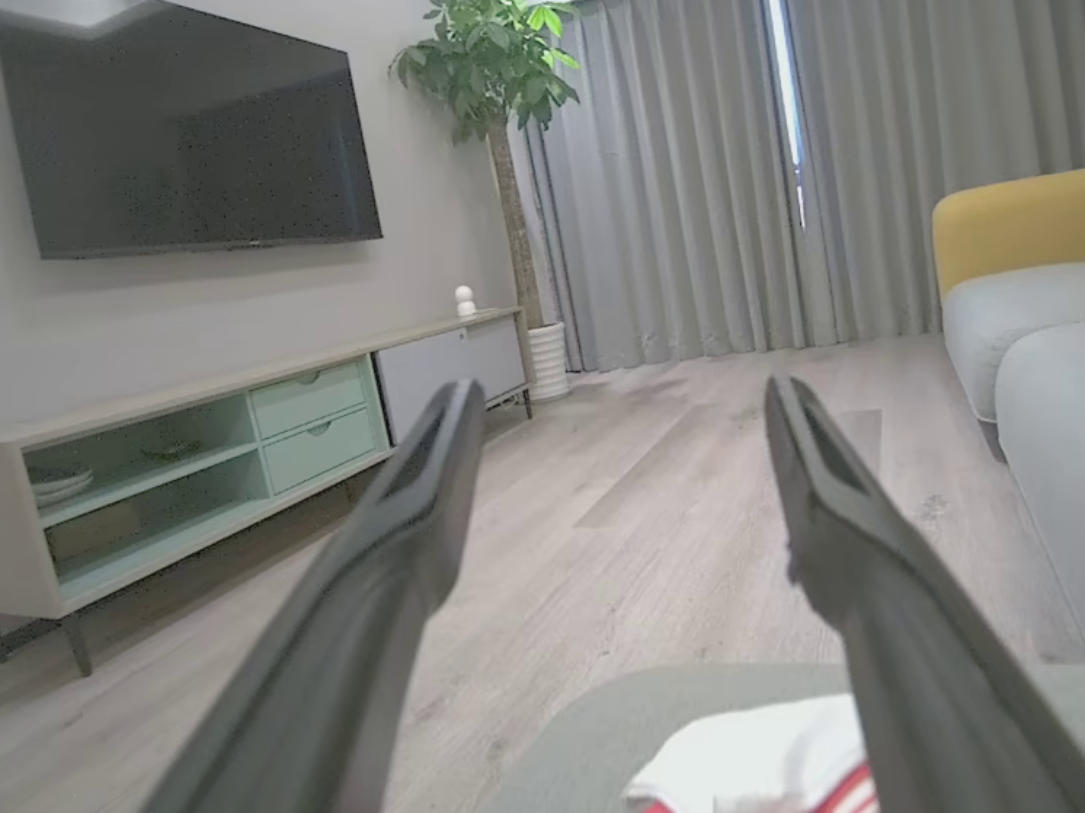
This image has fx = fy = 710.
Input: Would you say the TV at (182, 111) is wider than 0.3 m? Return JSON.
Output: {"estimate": true}
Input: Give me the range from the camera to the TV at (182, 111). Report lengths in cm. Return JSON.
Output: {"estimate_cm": 201.6}
